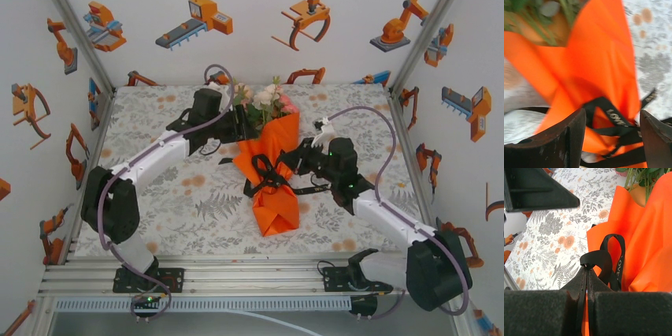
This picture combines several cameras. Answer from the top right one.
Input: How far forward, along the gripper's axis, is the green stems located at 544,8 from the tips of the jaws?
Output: 17.3 cm
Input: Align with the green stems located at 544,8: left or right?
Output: Left
